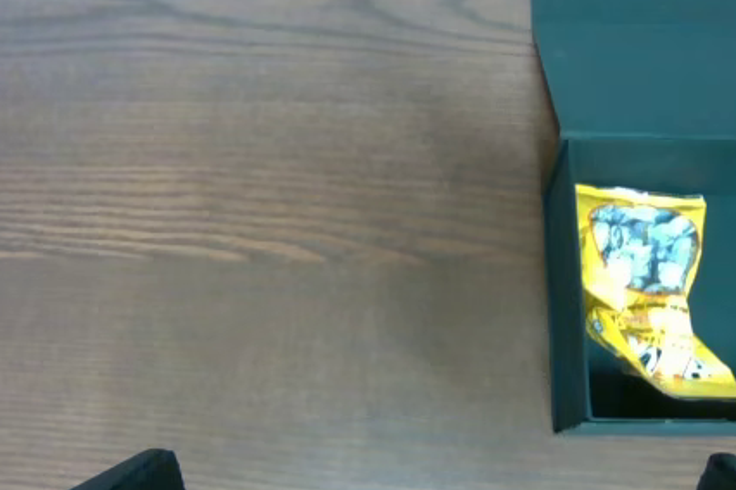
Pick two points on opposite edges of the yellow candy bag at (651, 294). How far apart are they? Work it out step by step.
True size: about 14.5 cm
Endpoints: (629, 190), (674, 395)
Size in pixels = sqrt((674 - 629)^2 + (395 - 190)^2) = 210 px
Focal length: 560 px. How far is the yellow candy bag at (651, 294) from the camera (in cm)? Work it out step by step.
Depth = focal length * true size / size in pixels = 560 * 14.5 / 210 = 38.7 cm
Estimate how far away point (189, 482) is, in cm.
37.3
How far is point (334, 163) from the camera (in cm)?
44.7
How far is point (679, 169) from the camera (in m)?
0.389
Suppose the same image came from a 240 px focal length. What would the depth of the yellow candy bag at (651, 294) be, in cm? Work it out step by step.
Depth = focal length * true size / size in pixels = 240 * 14.5 / 210 = 16.6 cm
